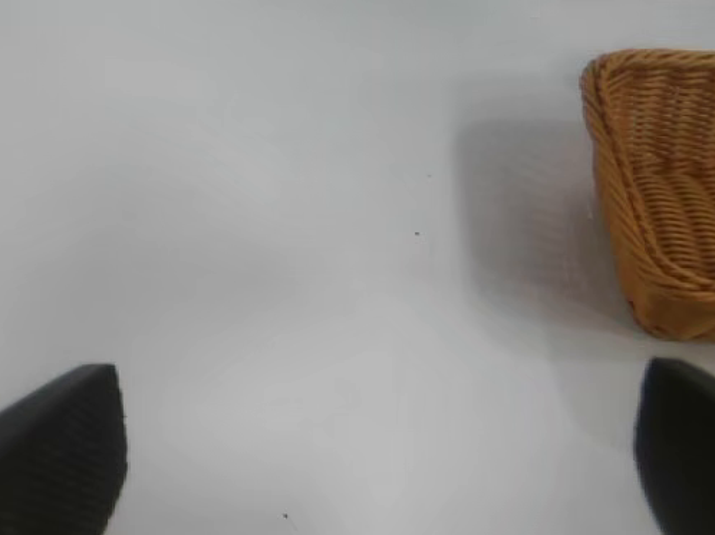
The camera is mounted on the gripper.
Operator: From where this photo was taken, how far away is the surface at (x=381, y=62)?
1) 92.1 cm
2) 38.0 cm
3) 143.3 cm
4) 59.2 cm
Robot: 4
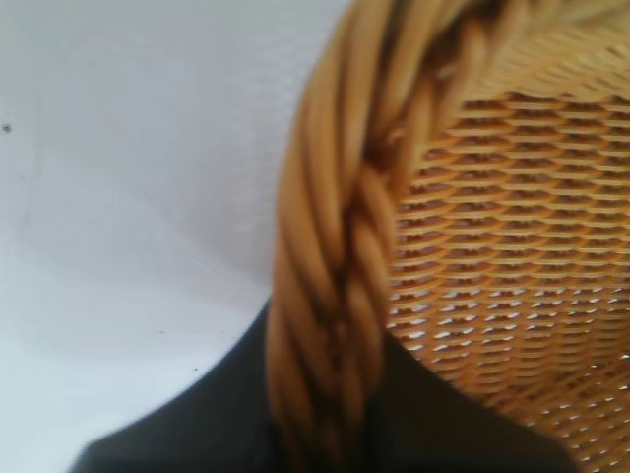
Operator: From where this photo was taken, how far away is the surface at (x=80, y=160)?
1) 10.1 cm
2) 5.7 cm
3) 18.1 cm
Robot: 3
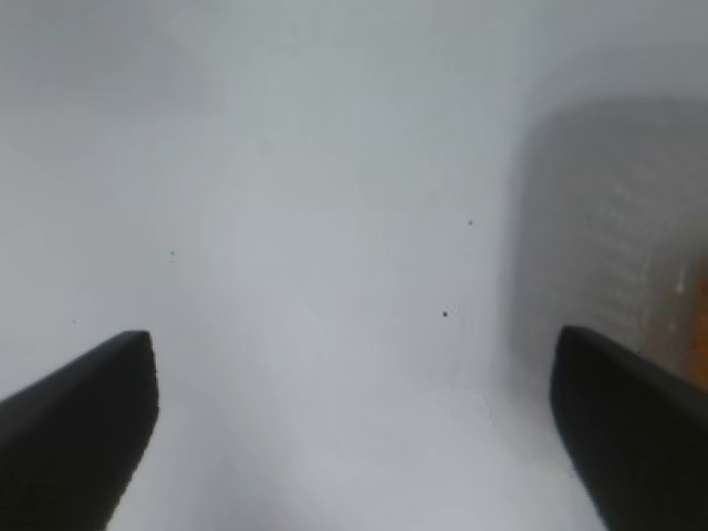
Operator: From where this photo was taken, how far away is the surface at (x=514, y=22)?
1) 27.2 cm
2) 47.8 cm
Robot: 1
